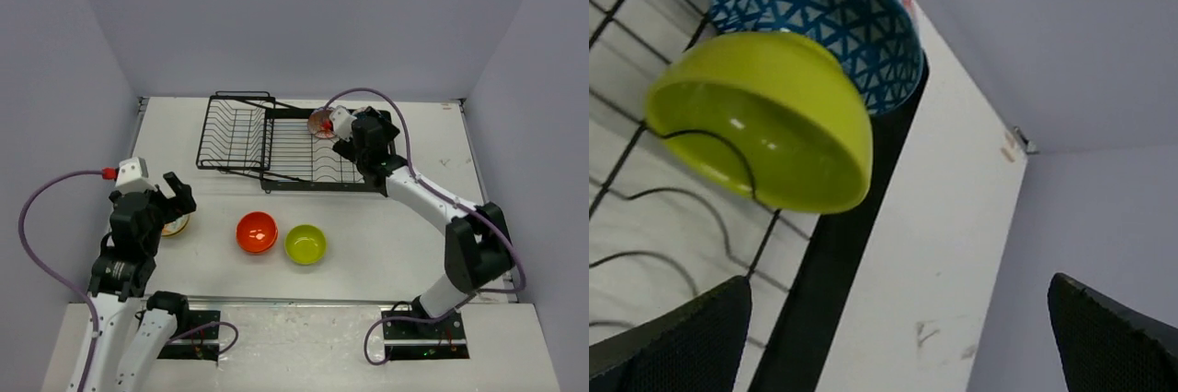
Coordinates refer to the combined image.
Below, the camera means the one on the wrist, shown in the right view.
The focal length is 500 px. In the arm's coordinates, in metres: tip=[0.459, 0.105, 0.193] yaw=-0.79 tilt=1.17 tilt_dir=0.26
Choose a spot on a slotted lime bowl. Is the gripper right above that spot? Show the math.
Slotted lime bowl: at (759, 117)
Spot straight below the gripper: (665, 258)
Offset right in the image ≈ 0.036 m
Offset up in the image ≈ 0.076 m
Image right, in the arm's axes = (cos(yaw), sin(yaw)) = (cos(-0.79), sin(-0.79)) = (0.704, -0.710)
Image up, in the arm's axes = (-sin(yaw), cos(yaw)) = (0.710, 0.704)
Move = offset right × image right + offset up × image up = 0.036 × (0.704, -0.710) + 0.076 × (0.710, 0.704) = (0.079, 0.028) m
Goal = tip + move = (0.459, 0.105) + (0.079, 0.028) = (0.538, 0.133) m
Distance to move = √(0.079² + 0.028²) = 0.084 m
Lined up (within 0.02 m)? 0.084 ≥ 0.02, so no
